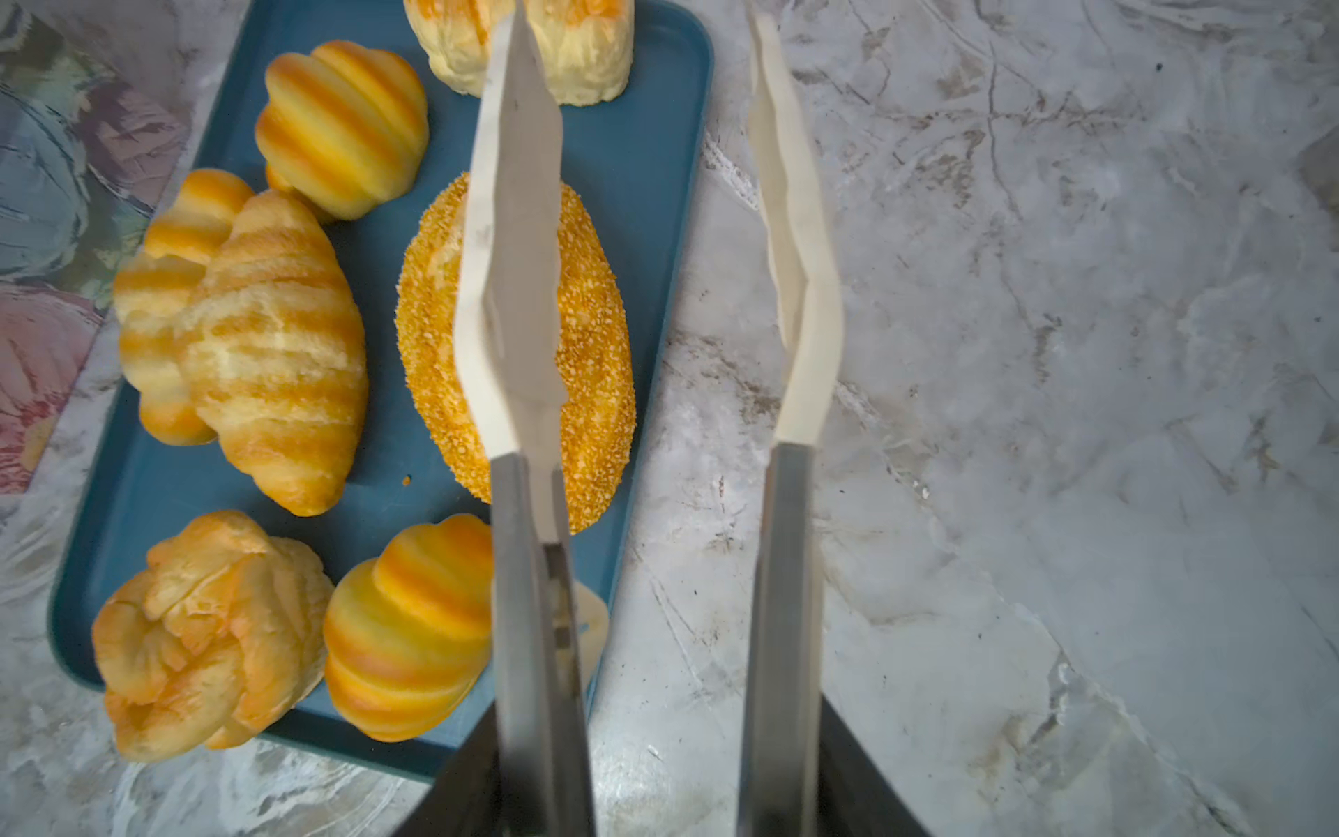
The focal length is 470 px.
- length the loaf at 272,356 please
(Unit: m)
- about 0.120 m
